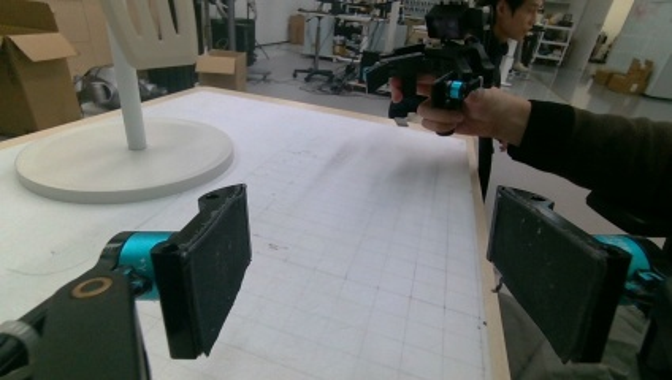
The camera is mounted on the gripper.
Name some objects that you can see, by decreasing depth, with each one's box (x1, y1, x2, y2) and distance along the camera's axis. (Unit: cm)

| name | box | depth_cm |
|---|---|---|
| cardboard box | [593, 68, 617, 86] | 498.9 |
| cardboard box | [607, 74, 648, 95] | 488.3 |
| cardboard box | [626, 59, 653, 81] | 474.4 |
| cardboard box | [195, 49, 247, 92] | 253.7 |
| cardboard box | [0, 0, 81, 136] | 175.0 |
| white stand | [16, 27, 233, 203] | 36.1 |

